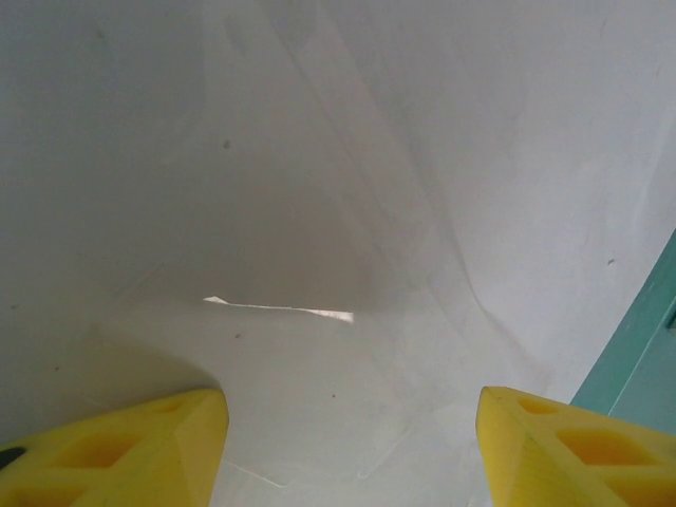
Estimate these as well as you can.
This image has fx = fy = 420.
Report the depth value at the white sheet @ (349, 211). No need to be exact.
Answer:
About 9 centimetres.
what is distance of the folder @ (639, 364) to the camera
No need to be exact.
Answer:
About 20 centimetres.
How do the point at (41, 221) and the point at (213, 394) compare, which is closer to the camera?
Answer:
The point at (41, 221).
closest to cam between the point at (406, 242) and the point at (324, 60)?
Answer:
The point at (324, 60).
the depth at the point at (252, 124)? No need to be exact.
Answer:
About 7 centimetres.
